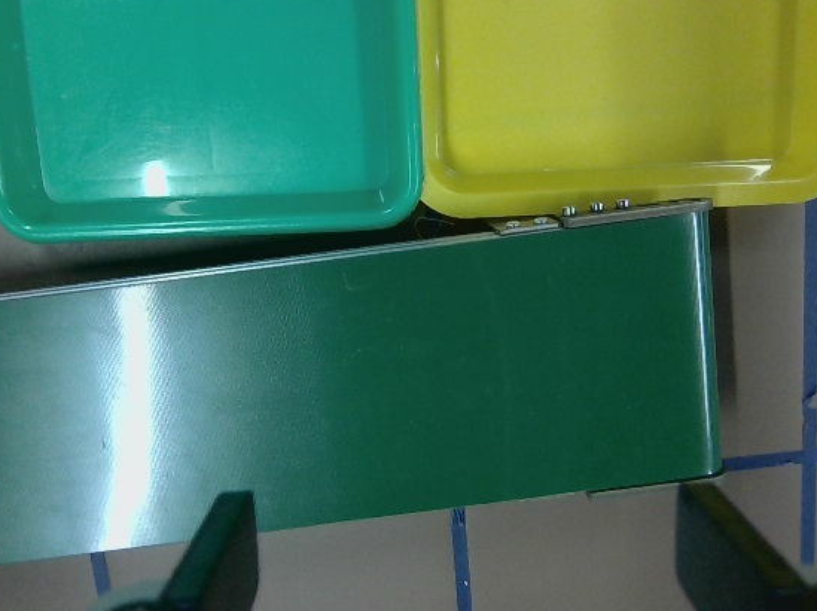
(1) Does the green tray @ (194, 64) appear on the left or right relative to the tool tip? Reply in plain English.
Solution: Relative to the gripper, the green tray @ (194, 64) is on the left.
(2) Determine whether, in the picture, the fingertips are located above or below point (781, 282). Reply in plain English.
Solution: The fingertips appear below point (781, 282) in the picture.
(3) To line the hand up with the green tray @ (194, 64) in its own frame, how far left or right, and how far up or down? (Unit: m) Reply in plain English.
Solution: The alignment correction needed for the green tray @ (194, 64) in the gripper frame is 0.140 m left and 0.141 m up.
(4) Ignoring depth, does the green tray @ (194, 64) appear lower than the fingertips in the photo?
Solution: No.
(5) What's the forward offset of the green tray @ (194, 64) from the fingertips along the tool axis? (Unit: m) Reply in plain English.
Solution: The approach depth from the fingertips to the green tray @ (194, 64) is about 0.265 m.
